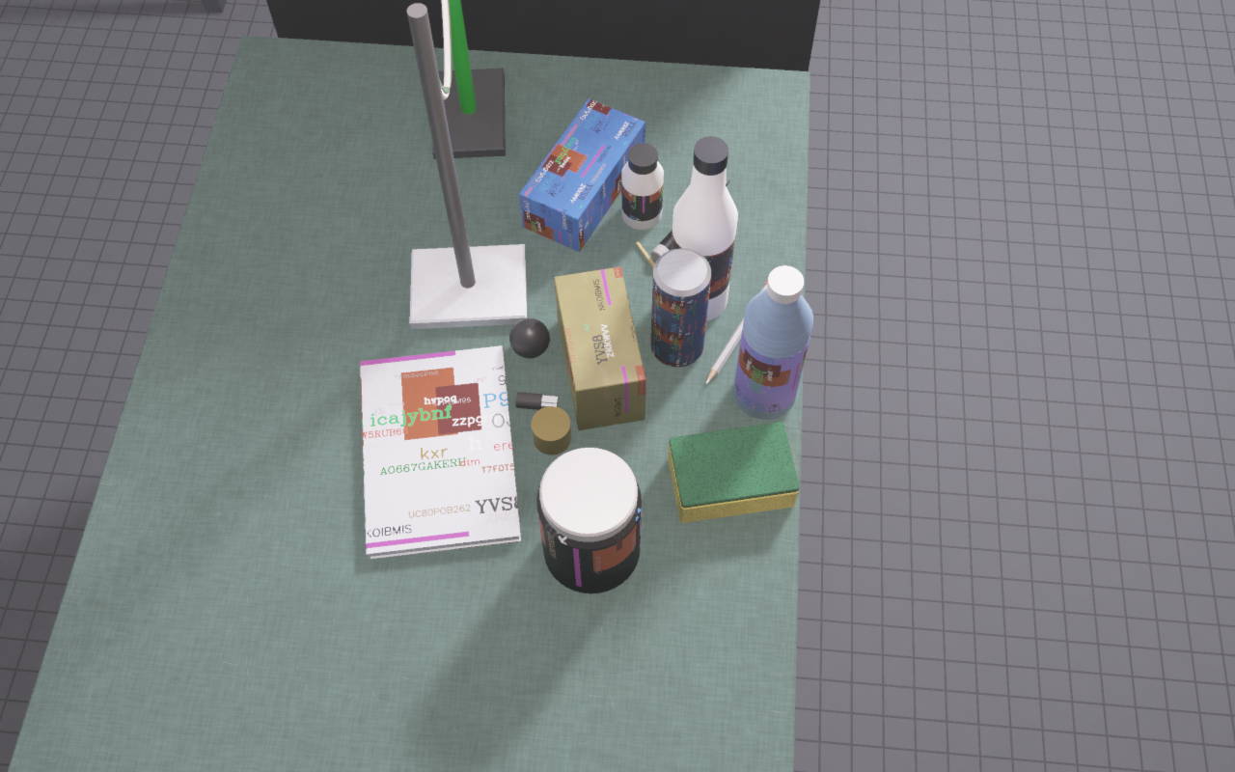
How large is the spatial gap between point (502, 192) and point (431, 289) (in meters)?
0.149

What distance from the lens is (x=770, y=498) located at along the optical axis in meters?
1.176

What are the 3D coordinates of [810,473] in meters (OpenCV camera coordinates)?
(0.337, 0.152, 2.254)

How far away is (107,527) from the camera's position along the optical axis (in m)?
1.198

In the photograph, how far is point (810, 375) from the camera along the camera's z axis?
2351 millimetres

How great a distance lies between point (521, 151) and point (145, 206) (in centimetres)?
140.5

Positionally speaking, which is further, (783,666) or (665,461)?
(665,461)

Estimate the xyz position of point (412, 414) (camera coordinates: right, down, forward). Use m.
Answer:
(-0.197, 0.027, 1.240)

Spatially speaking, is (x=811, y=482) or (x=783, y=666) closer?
(x=783, y=666)

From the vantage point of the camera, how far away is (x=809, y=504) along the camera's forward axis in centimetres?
222.5

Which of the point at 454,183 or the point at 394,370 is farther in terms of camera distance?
the point at 394,370

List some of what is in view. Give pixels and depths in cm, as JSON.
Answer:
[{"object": "box", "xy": [600, 348], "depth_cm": 119.8}, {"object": "sponge", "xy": [732, 472], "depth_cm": 117.7}]

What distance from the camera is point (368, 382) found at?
1.257m

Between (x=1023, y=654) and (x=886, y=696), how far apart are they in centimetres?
23.8

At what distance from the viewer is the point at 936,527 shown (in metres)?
2.203

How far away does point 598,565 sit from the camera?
1.100m

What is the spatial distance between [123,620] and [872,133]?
1.905 m

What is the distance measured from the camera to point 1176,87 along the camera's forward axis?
2.688m
